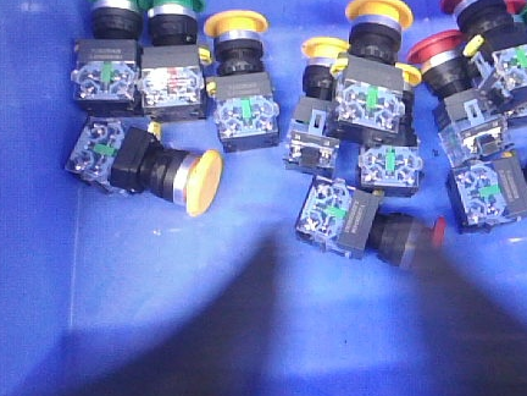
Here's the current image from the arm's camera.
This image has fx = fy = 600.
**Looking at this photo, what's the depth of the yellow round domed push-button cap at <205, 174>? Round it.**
The distance from the camera to the yellow round domed push-button cap at <205, 174> comes out to 32cm.

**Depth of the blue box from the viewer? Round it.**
In camera coordinates, the blue box has a depth of 33cm.

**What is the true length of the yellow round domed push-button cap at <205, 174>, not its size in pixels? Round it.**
Based on the photo, the length of the yellow round domed push-button cap at <205, 174> is estimated at 4cm.

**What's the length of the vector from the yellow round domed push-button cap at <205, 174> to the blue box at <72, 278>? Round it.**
As the crow flies, the yellow round domed push-button cap at <205, 174> to the blue box at <72, 278> is 9cm.

